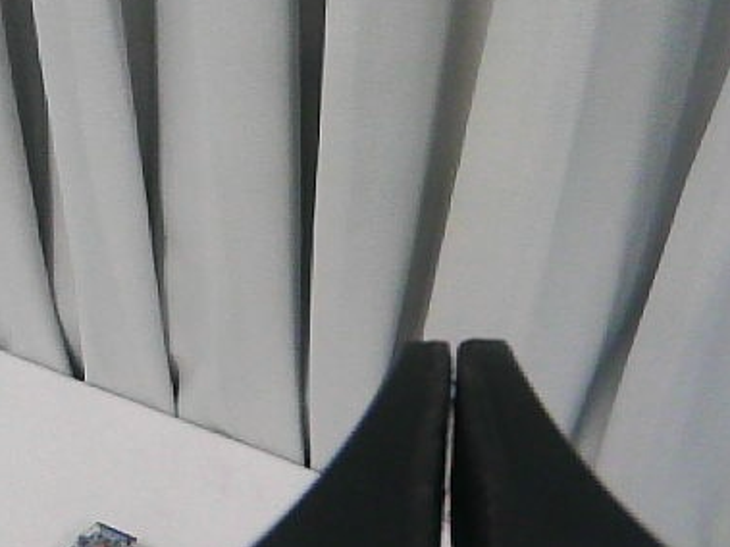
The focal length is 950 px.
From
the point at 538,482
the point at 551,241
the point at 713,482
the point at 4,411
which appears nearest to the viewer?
the point at 538,482

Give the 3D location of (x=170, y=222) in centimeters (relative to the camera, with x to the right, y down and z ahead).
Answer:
(-13.8, -3.7, 69.3)

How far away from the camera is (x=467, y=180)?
548 mm

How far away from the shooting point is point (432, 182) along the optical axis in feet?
1.929

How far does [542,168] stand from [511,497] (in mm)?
446

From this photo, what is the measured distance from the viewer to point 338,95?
54.6 cm

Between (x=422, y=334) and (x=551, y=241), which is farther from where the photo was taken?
(x=422, y=334)

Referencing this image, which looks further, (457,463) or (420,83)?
(420,83)

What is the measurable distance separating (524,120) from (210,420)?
40.5cm

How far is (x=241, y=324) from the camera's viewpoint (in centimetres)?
69.6

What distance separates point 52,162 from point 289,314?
0.214 metres

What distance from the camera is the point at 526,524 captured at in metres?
0.075

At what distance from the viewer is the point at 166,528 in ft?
2.335

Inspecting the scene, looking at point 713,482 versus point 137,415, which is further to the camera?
point 137,415

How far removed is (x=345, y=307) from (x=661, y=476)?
22.8cm

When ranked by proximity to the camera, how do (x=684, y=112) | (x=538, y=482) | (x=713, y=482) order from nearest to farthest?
(x=538, y=482)
(x=684, y=112)
(x=713, y=482)

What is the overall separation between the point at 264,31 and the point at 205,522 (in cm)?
36.3

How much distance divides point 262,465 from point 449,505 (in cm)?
67.7

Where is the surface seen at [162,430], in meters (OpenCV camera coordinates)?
(-0.159, 0.123, 0.792)

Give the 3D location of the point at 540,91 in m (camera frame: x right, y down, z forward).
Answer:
(0.092, -0.096, 0.489)

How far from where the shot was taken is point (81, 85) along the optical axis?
616 mm

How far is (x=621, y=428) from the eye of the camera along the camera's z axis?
59.7cm

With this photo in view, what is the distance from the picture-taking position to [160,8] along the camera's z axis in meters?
0.594
